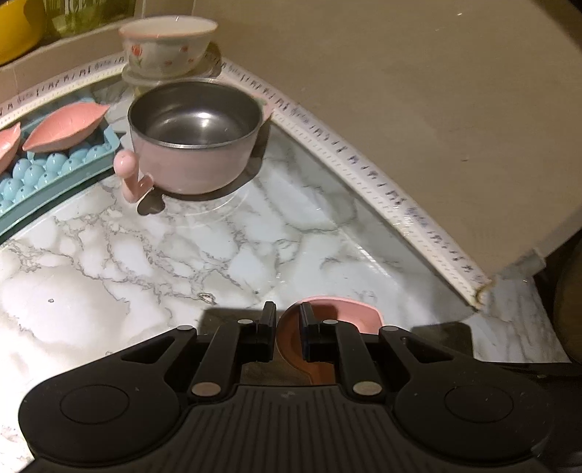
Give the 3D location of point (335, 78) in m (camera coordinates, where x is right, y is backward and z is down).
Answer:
(0.041, -0.221, -0.146)

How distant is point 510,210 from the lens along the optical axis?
0.552 ft

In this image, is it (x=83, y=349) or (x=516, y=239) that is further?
(x=516, y=239)

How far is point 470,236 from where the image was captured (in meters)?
0.207

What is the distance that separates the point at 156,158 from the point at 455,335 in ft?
1.137

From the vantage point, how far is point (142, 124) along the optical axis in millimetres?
220

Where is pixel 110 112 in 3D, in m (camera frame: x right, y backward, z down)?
(-0.243, -0.284, -0.170)

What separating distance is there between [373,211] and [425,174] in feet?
0.204

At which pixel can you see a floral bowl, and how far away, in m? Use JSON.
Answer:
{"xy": [169, 46], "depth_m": 0.207}

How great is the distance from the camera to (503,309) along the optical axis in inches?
12.15

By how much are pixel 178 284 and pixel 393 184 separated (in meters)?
0.207

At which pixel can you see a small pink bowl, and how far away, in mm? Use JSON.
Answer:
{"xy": [341, 310], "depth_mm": 168}

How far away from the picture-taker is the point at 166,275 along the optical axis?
0.206 m

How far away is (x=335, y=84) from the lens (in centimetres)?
22.6

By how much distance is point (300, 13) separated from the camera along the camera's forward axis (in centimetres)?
19.9

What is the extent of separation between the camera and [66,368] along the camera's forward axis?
136mm

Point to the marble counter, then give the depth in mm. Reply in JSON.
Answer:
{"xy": [144, 262], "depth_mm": 205}

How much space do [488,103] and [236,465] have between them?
0.763ft

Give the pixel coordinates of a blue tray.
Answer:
(52,174)

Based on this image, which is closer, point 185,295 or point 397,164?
point 185,295

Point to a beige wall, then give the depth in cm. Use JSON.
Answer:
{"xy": [436, 108], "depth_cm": 17.6}
